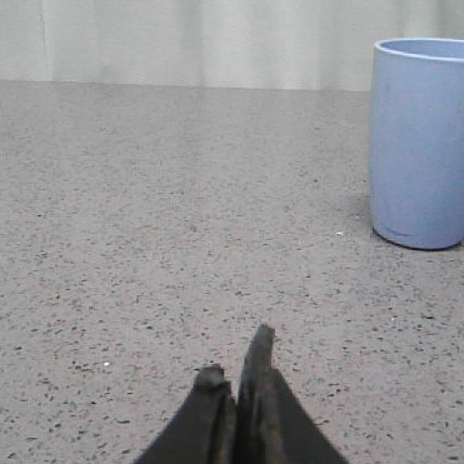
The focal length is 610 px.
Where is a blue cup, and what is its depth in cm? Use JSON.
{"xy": [447, 140], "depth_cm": 31.2}
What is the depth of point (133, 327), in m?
0.274
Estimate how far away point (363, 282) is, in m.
0.319
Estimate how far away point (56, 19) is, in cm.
72.1
